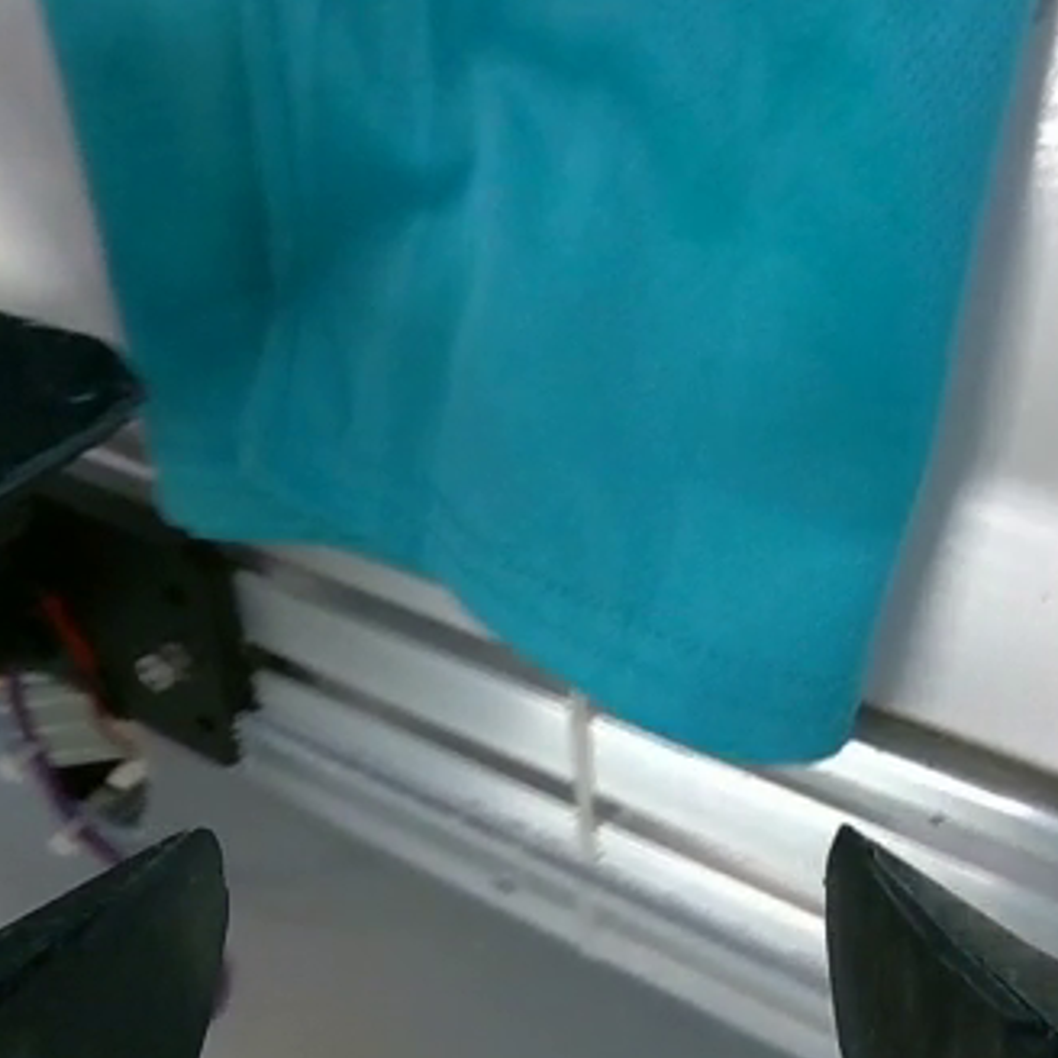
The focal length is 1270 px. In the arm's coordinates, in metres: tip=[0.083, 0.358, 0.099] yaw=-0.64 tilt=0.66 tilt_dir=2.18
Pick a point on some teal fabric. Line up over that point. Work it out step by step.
Teal fabric: at (543, 266)
Where the gripper would land: (793, 612)
Gap right in the image: about -0.054 m
Gap up in the image: about 0.039 m
Image right, in the arm's axes = (cos(yaw), sin(yaw)) = (cos(-0.64), sin(-0.64)) = (0.802, -0.597)
Image up, in the arm's axes = (-sin(yaw), cos(yaw)) = (0.597, 0.802)
Move = gap right * image right + gap up * image up = -0.054 * (0.802, -0.597) + 0.039 * (0.597, 0.802) = (-0.020, 0.064) m
Target = tip + move = (0.083, 0.358) + (-0.020, 0.064) = (0.063, 0.422) m
Length of the move = sqrt((-0.020)^2 + 0.064^2) = 0.067 m
Lined up before moving (within 0.02 m)? 0.067 >= 0.02, so no
